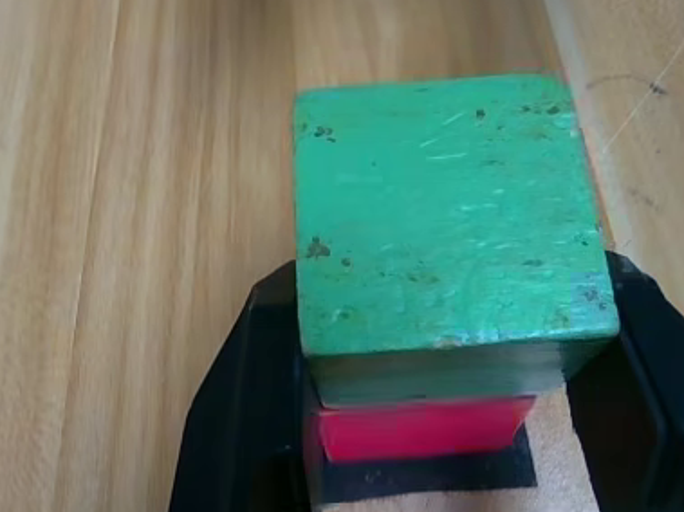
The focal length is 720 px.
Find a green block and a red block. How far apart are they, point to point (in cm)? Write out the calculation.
Green block: pixel (453, 271), depth ≈ 8.8 cm
Red block: pixel (414, 431), depth ≈ 13.1 cm
Gap across the image ≈ 3.1 cm
Depth gap = 13.1 - 8.8 = 4.3 cm
Straight-line distance = √(gap across the image² + depth gap²) = √(3.1² + 4.3²) = 5.3 cm
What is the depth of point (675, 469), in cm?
8.0
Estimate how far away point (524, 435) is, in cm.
16.0
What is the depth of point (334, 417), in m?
0.12
